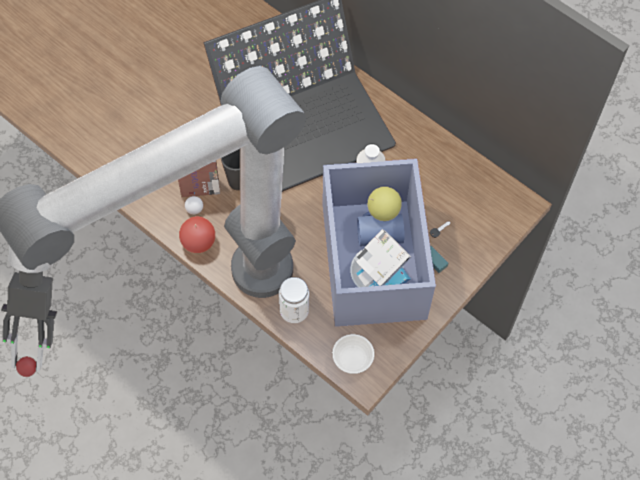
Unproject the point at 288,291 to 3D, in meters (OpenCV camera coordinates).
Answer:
(-0.065, 0.106, 2.386)

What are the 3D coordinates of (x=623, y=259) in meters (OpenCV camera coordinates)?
(0.925, 0.059, 3.523)

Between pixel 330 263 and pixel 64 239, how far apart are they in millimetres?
643

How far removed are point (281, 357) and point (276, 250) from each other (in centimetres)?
106.6

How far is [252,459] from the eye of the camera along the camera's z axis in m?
3.223

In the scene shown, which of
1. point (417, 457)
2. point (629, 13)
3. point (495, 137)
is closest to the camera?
point (495, 137)

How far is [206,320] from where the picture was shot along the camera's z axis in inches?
134.40

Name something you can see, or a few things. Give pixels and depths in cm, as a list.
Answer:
- mug (375, 226): 250.8 cm
- jar (294, 300): 237.7 cm

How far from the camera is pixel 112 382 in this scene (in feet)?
10.898

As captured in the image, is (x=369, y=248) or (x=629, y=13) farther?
(x=629, y=13)

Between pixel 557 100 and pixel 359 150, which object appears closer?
pixel 557 100

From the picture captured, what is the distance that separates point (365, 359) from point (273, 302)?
23.7 centimetres

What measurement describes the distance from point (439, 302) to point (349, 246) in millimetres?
235

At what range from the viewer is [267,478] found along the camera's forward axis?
319.9 cm

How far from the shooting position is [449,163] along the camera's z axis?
8.730 ft

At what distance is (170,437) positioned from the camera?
10.661 ft

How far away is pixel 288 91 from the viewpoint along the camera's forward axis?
8.910 ft

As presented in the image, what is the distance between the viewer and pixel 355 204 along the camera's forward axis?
2.602m
